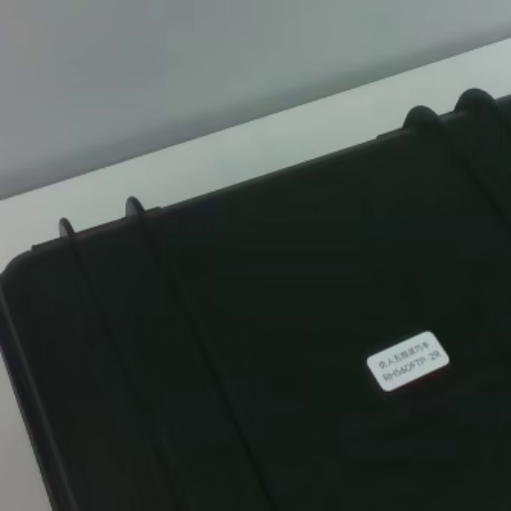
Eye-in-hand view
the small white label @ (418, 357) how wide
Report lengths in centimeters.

1.4 cm

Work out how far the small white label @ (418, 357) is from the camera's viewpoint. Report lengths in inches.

13.6 in

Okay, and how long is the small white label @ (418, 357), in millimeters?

27 mm

